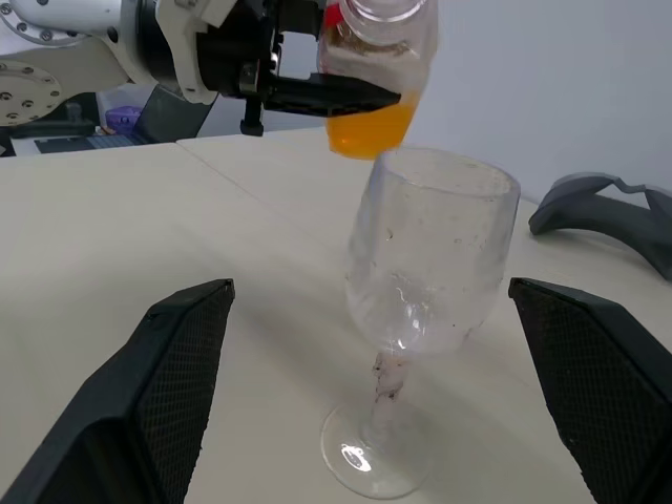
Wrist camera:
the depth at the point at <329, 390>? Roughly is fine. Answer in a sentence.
Looking through the camera, the point at <329, 390> is about 28 cm away.

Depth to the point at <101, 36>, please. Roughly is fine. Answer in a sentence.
From where the picture was taken, the point at <101, 36> is about 21 cm away.

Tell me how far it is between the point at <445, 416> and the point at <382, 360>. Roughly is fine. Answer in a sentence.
As the crow flies, the point at <445, 416> to the point at <382, 360> is 10 cm.

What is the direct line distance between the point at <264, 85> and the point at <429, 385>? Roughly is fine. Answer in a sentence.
The Euclidean distance from the point at <264, 85> to the point at <429, 385> measures 22 cm.

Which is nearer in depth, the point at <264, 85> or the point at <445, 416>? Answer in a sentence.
Of the point at <264, 85> and the point at <445, 416>, the one in front from the camera's view is the point at <264, 85>.

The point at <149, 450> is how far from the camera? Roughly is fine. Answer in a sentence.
From the viewpoint of this photo, the point at <149, 450> is 6 cm away.

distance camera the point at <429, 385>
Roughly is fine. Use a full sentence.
The distance between the camera and the point at <429, 385> comes out to 29 cm.

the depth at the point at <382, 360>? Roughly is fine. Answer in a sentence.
The distance from the camera to the point at <382, 360> is 21 cm.

